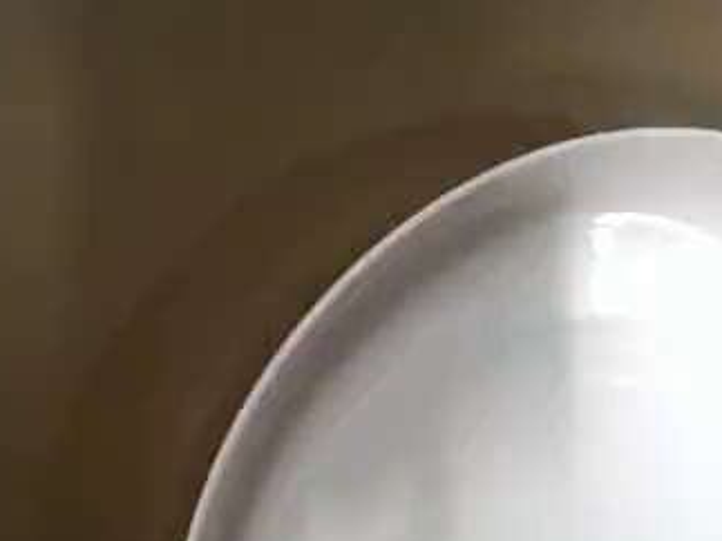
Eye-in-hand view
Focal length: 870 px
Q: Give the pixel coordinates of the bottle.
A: I don't see the bottle anywhere in the frame.
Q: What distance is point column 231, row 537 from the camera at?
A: 143 millimetres.
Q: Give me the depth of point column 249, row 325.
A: 151 millimetres.
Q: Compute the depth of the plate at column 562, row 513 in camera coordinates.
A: 173 millimetres.
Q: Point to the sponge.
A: I can't answer that: there isn't a sponge in the photo.
